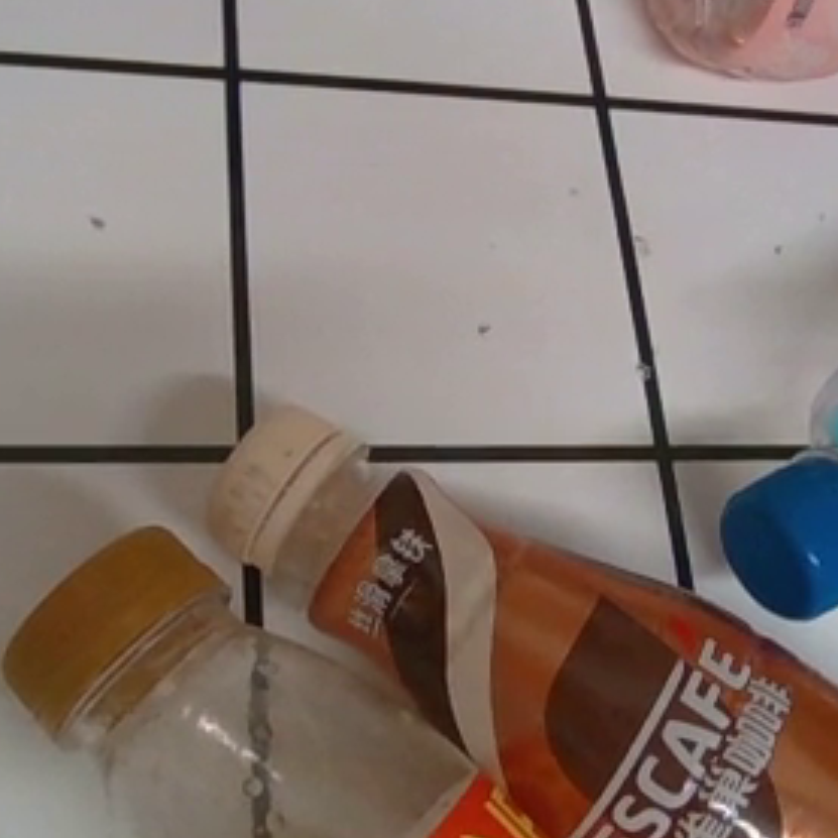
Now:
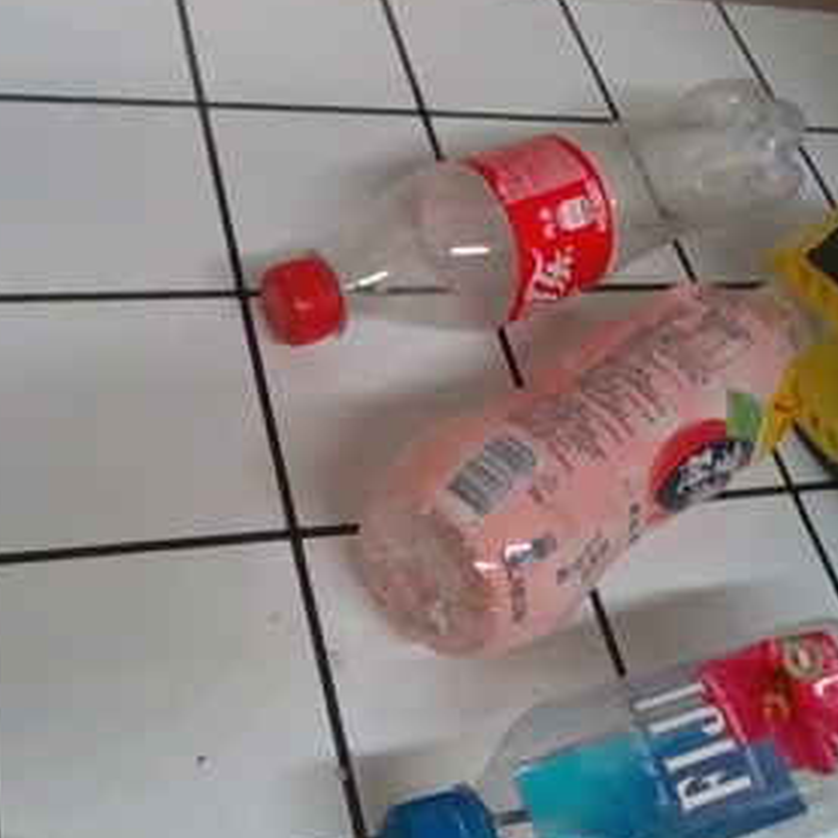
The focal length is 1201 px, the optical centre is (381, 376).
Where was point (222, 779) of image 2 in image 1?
[507, 355]
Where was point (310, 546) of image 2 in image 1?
[617, 116]
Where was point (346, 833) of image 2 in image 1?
[645, 437]
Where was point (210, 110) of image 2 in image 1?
out of view
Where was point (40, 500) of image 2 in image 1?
[309, 20]
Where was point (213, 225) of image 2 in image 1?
out of view
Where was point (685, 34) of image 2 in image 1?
out of view
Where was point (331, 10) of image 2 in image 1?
out of view
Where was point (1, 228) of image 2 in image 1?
out of view
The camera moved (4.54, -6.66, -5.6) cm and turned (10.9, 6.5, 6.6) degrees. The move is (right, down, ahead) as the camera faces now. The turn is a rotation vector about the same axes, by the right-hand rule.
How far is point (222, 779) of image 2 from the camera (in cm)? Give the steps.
Match in image 1: (507, 355)
Lens distortion: small
Corrected for the turn = (507, 355) rotated by (-10.9, -6.5, -6.6) degrees = (381, 578)
Disparity in y = 578 − 779 = -201 px
Pixels from centre = 578 − 376 = 202 px
Depth = (focal length × move down − pixels from centre × move ahead) ÷ disparity = (1201 × (-6.66) − 202 × (-5.6)) ÷ (-201) = (-7998.66 − (-1131.2)) ÷ (-201) = -6867.46 ÷ (-201) = 34.2 cm
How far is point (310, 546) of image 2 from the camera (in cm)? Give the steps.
Match in image 1: (617, 116)
Lens distortion: small
Corrected for the turn = (617, 116) rotated by (-10.9, -6.5, -6.6) degrees = (457, 334)
Disparity in y = 334 − 546 = -212 px
Pixels from centre = 334 − 376 = -42 px
Depth = (focal length × move down − pixels from centre × move ahead) ÷ disparity = (1201 × (-6.66) − (-42) × (-5.6)) ÷ (-212) = (-7998.66 − 235.2) ÷ (-212) = -8233.86 ÷ (-212) = 38.8 cm
